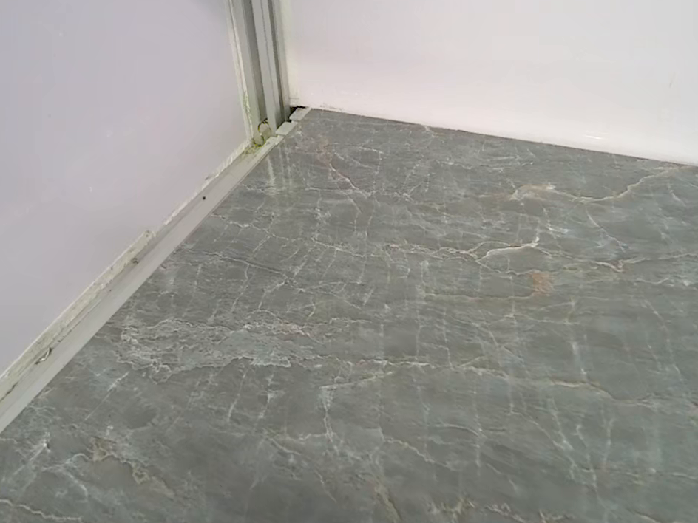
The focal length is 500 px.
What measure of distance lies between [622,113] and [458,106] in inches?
4.96

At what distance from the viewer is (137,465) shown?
0.212m

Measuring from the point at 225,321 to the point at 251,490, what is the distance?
0.095 m

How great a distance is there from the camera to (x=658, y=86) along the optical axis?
0.383 m

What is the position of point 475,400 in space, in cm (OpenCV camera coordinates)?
(5.9, 6.1, 23.2)

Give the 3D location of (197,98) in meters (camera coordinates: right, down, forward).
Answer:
(-0.123, -0.123, 0.408)

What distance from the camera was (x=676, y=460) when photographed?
0.684 ft

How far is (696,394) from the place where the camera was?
0.760 feet

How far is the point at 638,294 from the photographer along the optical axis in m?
0.280

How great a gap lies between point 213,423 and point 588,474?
0.163 m

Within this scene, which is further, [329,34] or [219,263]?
[329,34]

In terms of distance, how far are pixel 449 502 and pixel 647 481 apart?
0.081 m

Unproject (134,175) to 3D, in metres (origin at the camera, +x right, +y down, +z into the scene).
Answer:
(-0.154, -0.057, 0.355)

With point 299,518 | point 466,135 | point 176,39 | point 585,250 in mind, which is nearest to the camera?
point 299,518

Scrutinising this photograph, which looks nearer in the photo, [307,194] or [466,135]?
[307,194]

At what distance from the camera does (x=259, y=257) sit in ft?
1.024

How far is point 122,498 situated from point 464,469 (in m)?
0.144

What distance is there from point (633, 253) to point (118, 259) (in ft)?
1.117

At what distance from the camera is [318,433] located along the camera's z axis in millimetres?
222

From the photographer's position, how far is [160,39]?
36.0 centimetres

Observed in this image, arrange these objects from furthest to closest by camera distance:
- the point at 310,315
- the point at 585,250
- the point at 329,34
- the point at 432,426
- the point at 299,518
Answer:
1. the point at 329,34
2. the point at 585,250
3. the point at 310,315
4. the point at 432,426
5. the point at 299,518

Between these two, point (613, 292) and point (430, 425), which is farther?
point (613, 292)

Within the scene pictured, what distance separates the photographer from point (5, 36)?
25.6 centimetres
